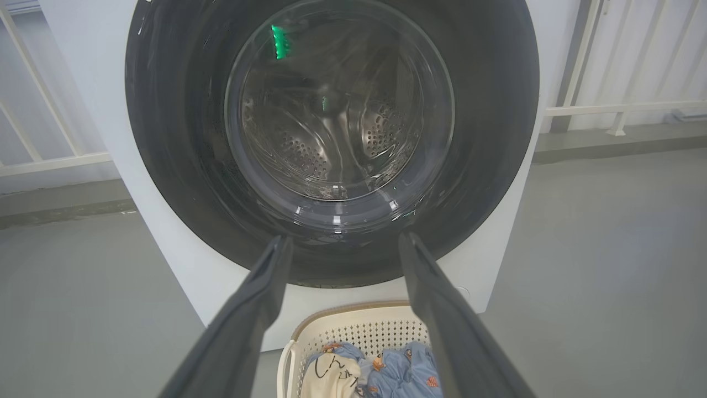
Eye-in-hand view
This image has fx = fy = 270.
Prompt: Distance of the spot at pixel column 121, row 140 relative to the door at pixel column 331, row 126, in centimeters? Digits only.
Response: 26.1

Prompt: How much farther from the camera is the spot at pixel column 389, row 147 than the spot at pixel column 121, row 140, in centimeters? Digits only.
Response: 10.0

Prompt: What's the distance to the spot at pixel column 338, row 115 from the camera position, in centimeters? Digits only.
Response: 39.2

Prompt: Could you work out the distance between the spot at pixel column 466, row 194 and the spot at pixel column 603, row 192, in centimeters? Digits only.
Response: 101.9

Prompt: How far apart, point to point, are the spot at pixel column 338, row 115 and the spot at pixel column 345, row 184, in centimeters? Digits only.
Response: 11.1

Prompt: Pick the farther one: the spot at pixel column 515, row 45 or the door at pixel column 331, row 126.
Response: door at pixel column 331, row 126

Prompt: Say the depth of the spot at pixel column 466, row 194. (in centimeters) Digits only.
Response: 39.1

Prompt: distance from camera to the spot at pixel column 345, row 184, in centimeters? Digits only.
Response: 44.5

